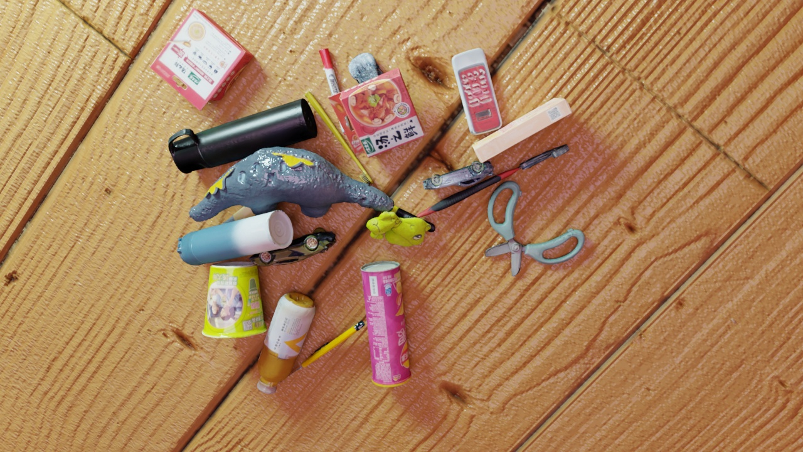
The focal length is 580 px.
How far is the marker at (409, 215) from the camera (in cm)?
100.2
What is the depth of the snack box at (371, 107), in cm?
94.1
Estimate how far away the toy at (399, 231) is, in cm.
98.7
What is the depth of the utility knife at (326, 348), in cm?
104.9
